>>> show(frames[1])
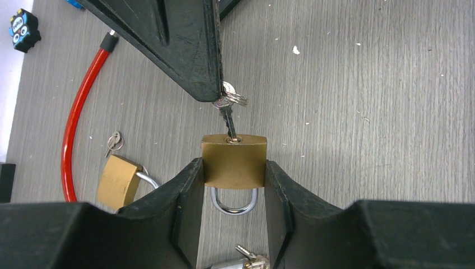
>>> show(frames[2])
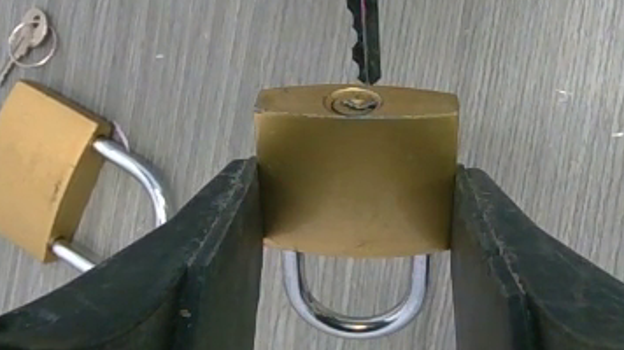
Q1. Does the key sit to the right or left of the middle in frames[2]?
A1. left

